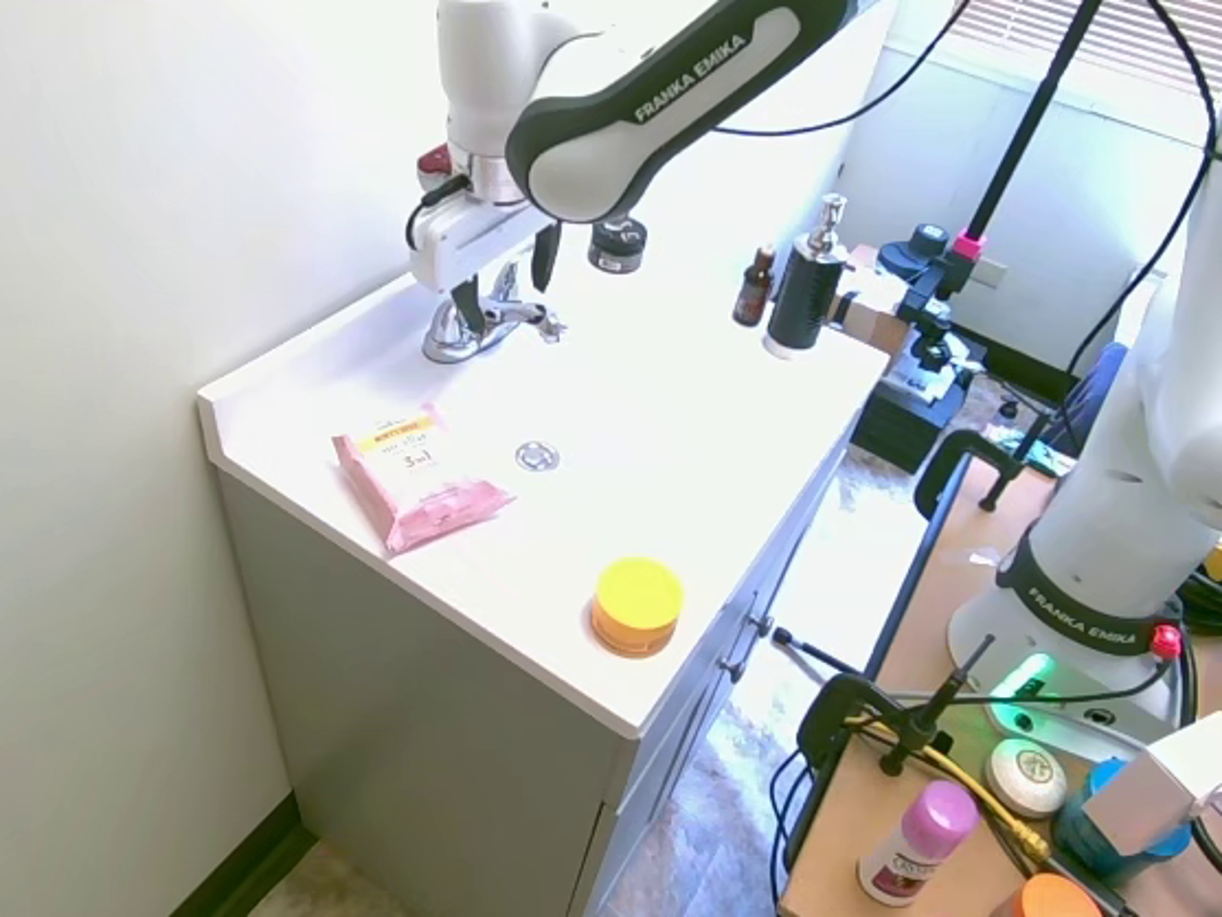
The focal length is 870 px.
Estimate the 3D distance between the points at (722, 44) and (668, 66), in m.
0.036
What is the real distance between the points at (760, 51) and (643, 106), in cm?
7.8
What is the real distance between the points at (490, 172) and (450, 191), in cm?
3.9
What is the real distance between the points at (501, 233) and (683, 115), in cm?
27.0
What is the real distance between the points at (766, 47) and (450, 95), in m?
0.258
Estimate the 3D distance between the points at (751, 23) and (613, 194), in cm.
14.1
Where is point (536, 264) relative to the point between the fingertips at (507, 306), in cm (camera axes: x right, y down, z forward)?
3.0, -4.1, -1.1
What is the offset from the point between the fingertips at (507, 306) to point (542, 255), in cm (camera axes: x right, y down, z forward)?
3.8, -4.6, -3.1
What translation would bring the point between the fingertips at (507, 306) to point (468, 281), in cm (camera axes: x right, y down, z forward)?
-2.8, -0.8, -9.5
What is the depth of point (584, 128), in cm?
56.9
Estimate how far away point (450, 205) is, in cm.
73.2
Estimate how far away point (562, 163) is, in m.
0.584
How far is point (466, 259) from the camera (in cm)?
77.2
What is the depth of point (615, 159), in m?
0.580
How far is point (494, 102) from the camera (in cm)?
65.2
